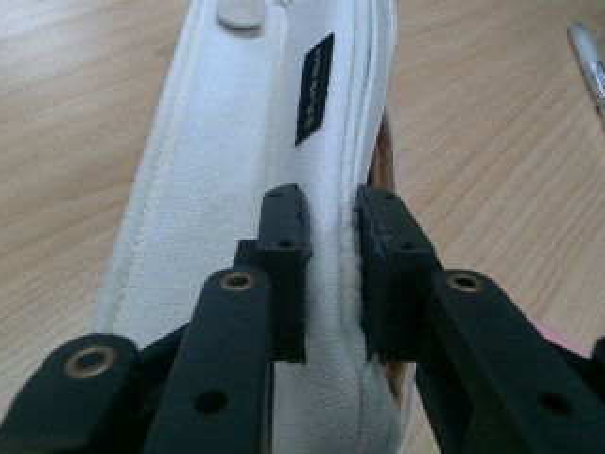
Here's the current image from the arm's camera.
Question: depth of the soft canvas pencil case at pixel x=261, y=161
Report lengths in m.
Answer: ~0.190 meters.

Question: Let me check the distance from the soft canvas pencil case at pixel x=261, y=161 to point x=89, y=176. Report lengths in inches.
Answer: ~3.0 inches.

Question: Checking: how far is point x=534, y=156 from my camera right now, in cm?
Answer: ~24.6 centimeters.

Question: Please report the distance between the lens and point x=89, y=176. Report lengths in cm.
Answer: ~17.8 centimeters.

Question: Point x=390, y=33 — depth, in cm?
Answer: ~15.9 centimeters.

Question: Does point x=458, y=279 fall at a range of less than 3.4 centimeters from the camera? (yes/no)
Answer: No.

